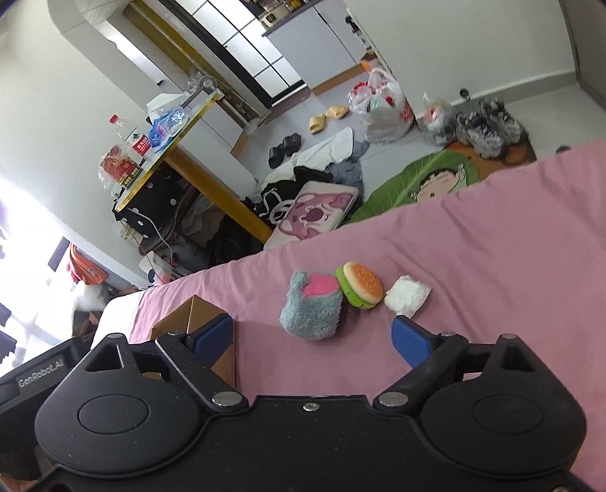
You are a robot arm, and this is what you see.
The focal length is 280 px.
> Estimate the real-world distance between the small white crinkly packet at pixel (407, 295) and point (101, 88).
1.65 m
> Do you think point (261, 132) or the small white crinkly packet at pixel (407, 295) is closer to the camera?
The small white crinkly packet at pixel (407, 295)
> Need to know if point (147, 69) is further from the camera than point (109, 227). (yes/no)
Yes
> Next, the distance between point (304, 114) and point (261, 132).
0.57 m
> Find the depth of point (101, 88).
0.98 m
> Depth of point (304, 114) from the viewer?
2.00 m
> closer to camera: point (387, 166) or point (313, 141)?
Point (387, 166)
> Between point (147, 69) and point (109, 227), how far is it?
1.82 m
